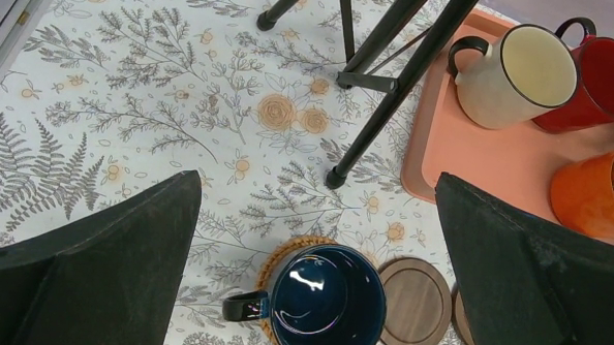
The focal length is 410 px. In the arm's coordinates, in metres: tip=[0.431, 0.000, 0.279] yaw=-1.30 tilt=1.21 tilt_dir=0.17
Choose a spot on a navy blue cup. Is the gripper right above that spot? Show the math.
Navy blue cup: pixel (323, 303)
Where the gripper would land: (249, 232)
Error right in the image ~ 0.070 m
Error up in the image ~ -0.062 m
Image right, in the arm's axes = (cos(yaw), sin(yaw)) = (cos(-1.30), sin(-1.30)) = (0.267, -0.964)
Image up, in the arm's axes = (-sin(yaw), cos(yaw)) = (0.964, 0.267)
Move = error right * image right + error up * image up = 0.070 * (0.267, -0.964) + (-0.062) * (0.964, 0.267) = (-0.041, -0.084) m
New position = tip + move = (0.431, 0.000) + (-0.041, -0.084) = (0.390, -0.084) m
Length of the move = sqrt((-0.041)**2 + (-0.084)**2) = 0.093 m
Lined up (within 0.02 m)? 0.093 >= 0.02, so no
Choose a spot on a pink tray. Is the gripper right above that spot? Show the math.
Pink tray: pixel (513, 161)
Where the gripper would land: (249, 232)
Error right in the image ~ 0.287 m
Error up in the image ~ 0.085 m
Image right, in the arm's axes = (cos(yaw), sin(yaw)) = (cos(-1.30), sin(-1.30)) = (0.267, -0.964)
Image up, in the arm's axes = (-sin(yaw), cos(yaw)) = (0.964, 0.267)
Move = error right * image right + error up * image up = 0.287 * (0.267, -0.964) + 0.085 * (0.964, 0.267) = (0.159, -0.254) m
New position = tip + move = (0.431, 0.000) + (0.159, -0.254) = (0.590, -0.254) m
Length of the move = sqrt(0.159**2 + (-0.254)**2) = 0.300 m
Lined up (within 0.02 m)? 0.300 >= 0.02, so no
